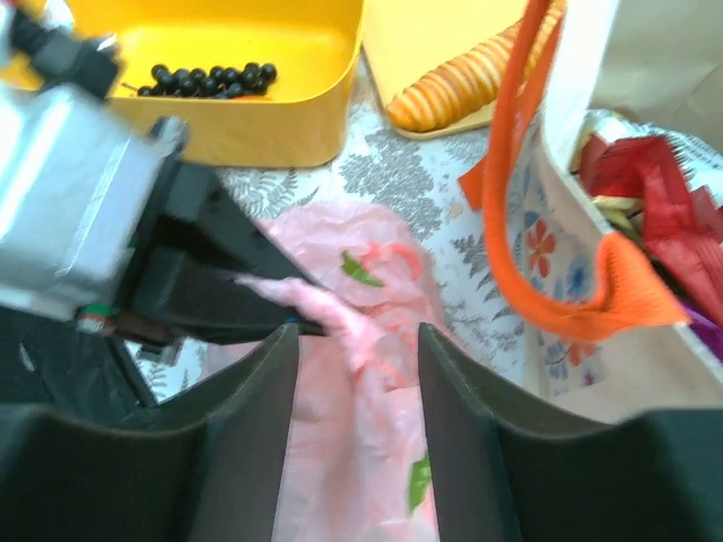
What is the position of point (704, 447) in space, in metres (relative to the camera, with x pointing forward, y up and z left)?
(0.032, -0.012, -0.025)

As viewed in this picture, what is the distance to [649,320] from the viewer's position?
0.147m

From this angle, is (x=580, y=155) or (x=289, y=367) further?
(x=580, y=155)

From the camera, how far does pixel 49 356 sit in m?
0.398

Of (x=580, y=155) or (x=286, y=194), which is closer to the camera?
(x=580, y=155)

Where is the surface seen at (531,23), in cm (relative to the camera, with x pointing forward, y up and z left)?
(24.7, 14.2, -9.5)

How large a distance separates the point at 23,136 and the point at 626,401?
0.835 feet

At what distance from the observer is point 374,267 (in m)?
0.299

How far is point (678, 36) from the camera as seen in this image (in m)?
0.330

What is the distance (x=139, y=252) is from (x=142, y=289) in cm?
1.2

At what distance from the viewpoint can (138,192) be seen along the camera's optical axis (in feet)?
0.349

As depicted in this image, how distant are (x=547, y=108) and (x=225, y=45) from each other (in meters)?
0.435

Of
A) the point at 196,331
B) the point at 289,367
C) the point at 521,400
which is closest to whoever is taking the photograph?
the point at 521,400

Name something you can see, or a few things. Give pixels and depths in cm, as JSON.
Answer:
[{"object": "bag", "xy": [362, 374], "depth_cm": 19.6}]

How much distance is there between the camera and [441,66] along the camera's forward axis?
45.1 cm

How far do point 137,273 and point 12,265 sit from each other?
0.049 m

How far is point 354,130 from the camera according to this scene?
18.28 inches

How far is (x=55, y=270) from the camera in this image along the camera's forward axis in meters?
0.096
